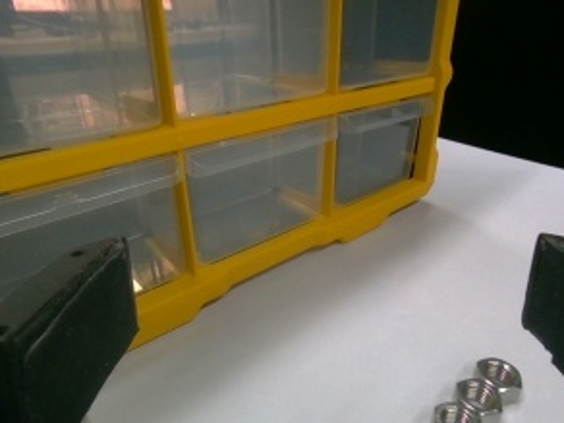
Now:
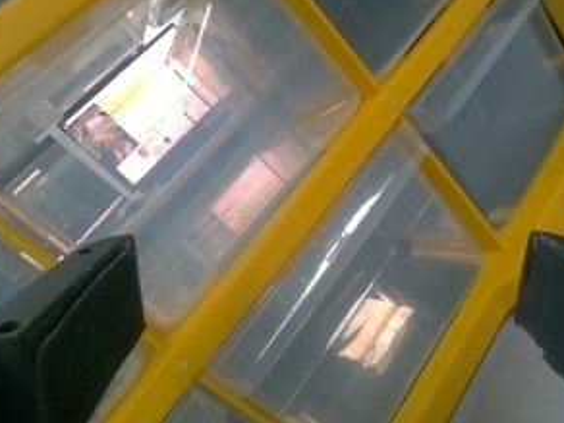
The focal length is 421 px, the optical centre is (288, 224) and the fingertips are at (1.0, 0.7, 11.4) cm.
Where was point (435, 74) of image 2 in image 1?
[362, 109]
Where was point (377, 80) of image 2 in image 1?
[338, 89]
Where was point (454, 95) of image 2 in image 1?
[362, 124]
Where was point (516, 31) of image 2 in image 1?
[402, 121]
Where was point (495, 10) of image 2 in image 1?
[401, 104]
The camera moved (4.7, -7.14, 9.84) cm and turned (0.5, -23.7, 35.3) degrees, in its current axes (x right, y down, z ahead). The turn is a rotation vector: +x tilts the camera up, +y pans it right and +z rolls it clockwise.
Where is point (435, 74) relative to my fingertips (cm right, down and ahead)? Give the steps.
Same point in image 1: (362, 109)
Lens distortion: small
Corrected for the turn = (362, 109) rotated by (-0.5, 23.7, -35.3) degrees = (457, 17)
Parallax in y = 17 − 74 = -57 px
Pixels from centre = 17 − 224 = -207 px
Depth = (focal length × move down − pixels from centre × move ahead) ÷ parallax = (421 × (-7.14) − (-207) × 9.84) ÷ (-57) = (-3005.94 − (-2036.88)) ÷ (-57) = -969.06 ÷ (-57) = 17.0 cm
Right of the camera = (x − centre x) × depth ÷ focal length = (435 − 288) × 17.0 ÷ 421 = 5.9 cm
Down from the camera = (y − centre y) × depth ÷ focal length = (74 − 224) × 17.0 ÷ 421 = -6.1 cm
Offset = (right, down, depth) − fingertips = (5.9, -6.1, 17.0) − (1.0, 0.7, 11.4) = (4.9, -6.8, 5.6) cm
Between the fingers? no
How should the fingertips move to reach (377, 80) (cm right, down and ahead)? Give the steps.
Same point in image 1: (338, 89)
Lens distortion: small
Corrected for the turn = (338, 89) rotated by (-0.5, 23.7, -35.3) degrees = (420, 20)
Parallax in y = 20 − 80 = -60 px
Pixels from centre = 20 − 224 = -204 px
Depth = (focal length × move down − pixels from centre × move ahead) ÷ parallax = (421 × (-7.14) − (-204) × 9.84) ÷ (-60) = (-3005.94 − (-2007.36)) ÷ (-60) = -998.58 ÷ (-60) = 16.6 cm
Right of the camera = (x − centre x) × depth ÷ focal length = (377 − 288) × 16.6 ÷ 421 = 3.5 cm
Down from the camera = (y − centre y) × depth ÷ focal length = (80 − 224) × 16.6 ÷ 421 = -5.7 cm
Offset = (right, down, depth) − fingertips = (3.5, -5.7, 16.6) − (1.0, 0.7, 11.4) = (2.5, -6.4, 5.2) cm
Between the fingers? no
